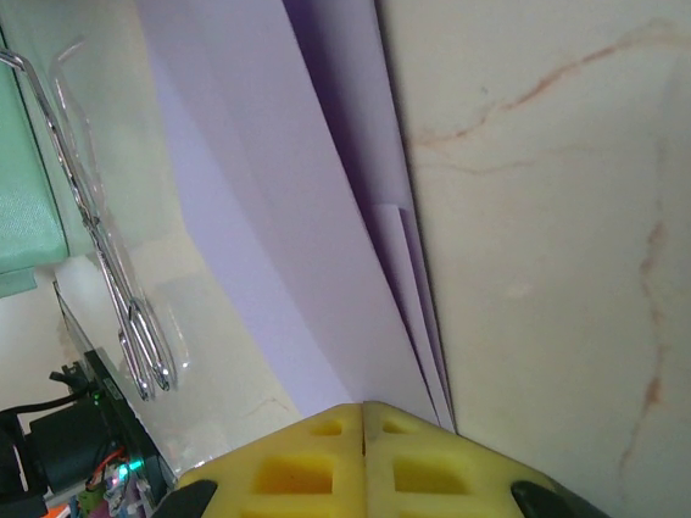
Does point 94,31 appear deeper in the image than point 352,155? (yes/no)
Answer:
yes
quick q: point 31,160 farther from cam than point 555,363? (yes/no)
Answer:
yes
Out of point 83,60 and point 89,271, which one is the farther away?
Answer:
point 89,271
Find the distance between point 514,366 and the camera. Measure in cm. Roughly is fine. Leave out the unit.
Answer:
6
